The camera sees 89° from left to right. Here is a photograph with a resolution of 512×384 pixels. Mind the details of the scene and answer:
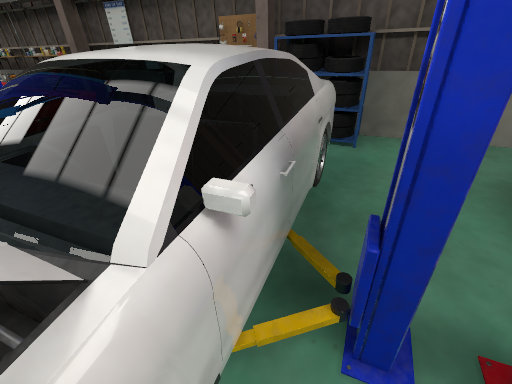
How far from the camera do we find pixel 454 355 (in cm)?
164.4

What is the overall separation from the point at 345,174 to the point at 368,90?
199.1cm

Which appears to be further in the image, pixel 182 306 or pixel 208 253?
pixel 208 253

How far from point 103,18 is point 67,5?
83.7 centimetres

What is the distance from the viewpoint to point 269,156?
1.382 m

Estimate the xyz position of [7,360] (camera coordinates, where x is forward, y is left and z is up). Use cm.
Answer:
(56.5, 53.7, -36.4)

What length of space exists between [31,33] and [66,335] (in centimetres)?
1011.9

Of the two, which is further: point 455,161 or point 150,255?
point 455,161

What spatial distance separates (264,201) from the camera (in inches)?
50.07

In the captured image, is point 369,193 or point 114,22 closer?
point 369,193

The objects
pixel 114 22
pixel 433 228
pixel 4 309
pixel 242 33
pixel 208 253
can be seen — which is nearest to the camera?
pixel 208 253

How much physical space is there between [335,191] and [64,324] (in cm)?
316.6

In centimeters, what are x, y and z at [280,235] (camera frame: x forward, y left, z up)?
(174.1, -16.3, -28.9)

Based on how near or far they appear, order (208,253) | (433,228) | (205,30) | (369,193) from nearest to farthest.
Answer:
(208,253) < (433,228) < (369,193) < (205,30)

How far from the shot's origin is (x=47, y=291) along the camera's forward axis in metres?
0.852

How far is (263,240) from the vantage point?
1.368m

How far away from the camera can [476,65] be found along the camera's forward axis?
2.451 feet

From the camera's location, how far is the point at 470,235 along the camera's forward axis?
2.575 metres

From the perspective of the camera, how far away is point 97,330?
0.594m

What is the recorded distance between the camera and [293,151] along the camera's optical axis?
65.32 inches

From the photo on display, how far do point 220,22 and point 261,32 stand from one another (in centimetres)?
108.3

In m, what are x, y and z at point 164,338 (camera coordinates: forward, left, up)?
(0.707, 0.247, -0.396)

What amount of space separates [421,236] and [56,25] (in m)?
9.486
